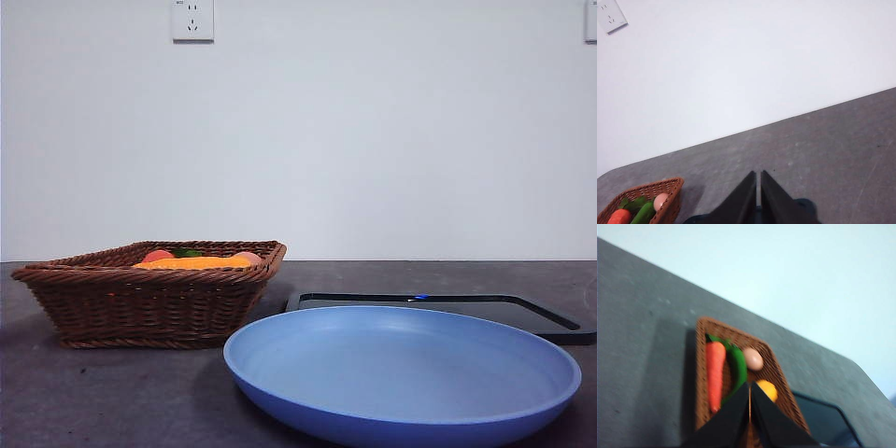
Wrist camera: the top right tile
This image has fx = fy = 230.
How far does the basket located at 667,209 lie from the point of view of this shot in m? Answer in a sentence. Answer: The depth of the basket located at 667,209 is 0.453m.
Right or left: which way to slide the gripper toward the basket located at 667,209? Answer in a sentence. Answer: Relative to the end effector, the basket located at 667,209 falls on the left.
